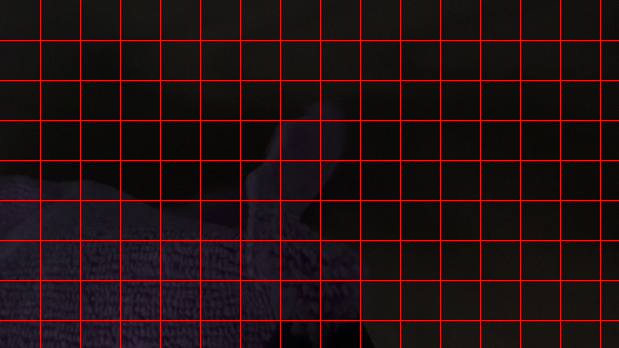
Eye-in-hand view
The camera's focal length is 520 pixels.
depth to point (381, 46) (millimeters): 317
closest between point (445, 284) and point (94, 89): point (445, 284)
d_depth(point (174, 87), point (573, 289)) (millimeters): 85
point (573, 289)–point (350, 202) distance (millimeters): 120
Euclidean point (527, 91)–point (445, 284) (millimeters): 119
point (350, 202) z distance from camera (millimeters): 290
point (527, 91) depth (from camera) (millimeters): 290
